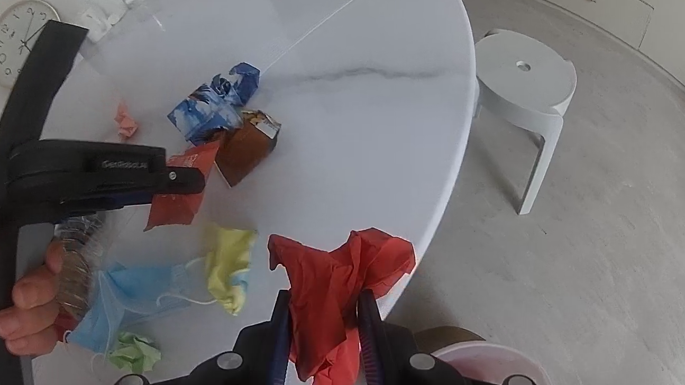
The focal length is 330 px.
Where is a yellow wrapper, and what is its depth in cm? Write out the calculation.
Location: (227, 268)
Edges: (222, 306), (232, 228)
Apparent span = sqrt((232 - 222)**2 + (306 - 228)**2) = 79 px
Real span ~ 5.5 cm
Distance = focal length * real span / apparent span = 330 * 5.5 / 79 = 23.0 cm
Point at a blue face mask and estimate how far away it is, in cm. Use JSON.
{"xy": [134, 300], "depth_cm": 22.2}
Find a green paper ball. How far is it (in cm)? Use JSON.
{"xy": [134, 349], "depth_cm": 21.3}
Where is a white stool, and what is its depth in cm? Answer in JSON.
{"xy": [521, 93], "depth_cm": 57.4}
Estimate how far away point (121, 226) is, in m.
0.293
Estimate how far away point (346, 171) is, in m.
0.242
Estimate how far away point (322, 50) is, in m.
0.304
